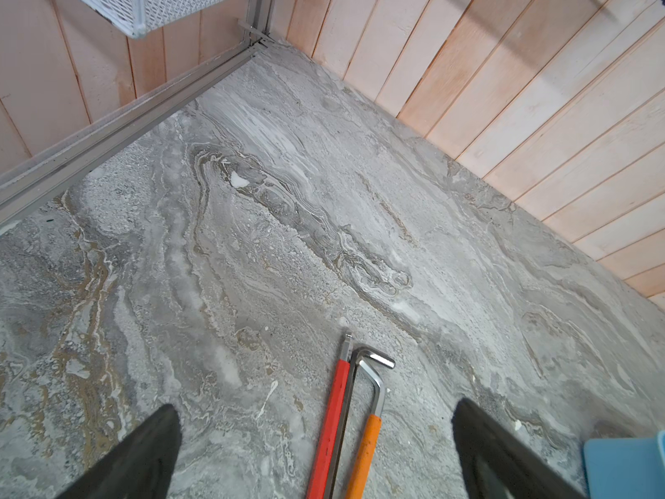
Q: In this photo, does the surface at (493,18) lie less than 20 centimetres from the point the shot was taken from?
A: Nope
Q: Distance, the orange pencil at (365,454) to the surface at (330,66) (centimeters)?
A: 55.7 centimetres
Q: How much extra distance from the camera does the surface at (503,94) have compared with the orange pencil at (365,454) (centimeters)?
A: 25.6 centimetres
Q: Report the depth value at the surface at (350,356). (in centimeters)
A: 26.3 centimetres
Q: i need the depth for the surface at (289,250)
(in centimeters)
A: 29.0 centimetres
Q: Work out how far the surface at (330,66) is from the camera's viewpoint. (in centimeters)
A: 52.4 centimetres
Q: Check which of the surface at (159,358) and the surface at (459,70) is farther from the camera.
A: The surface at (459,70)
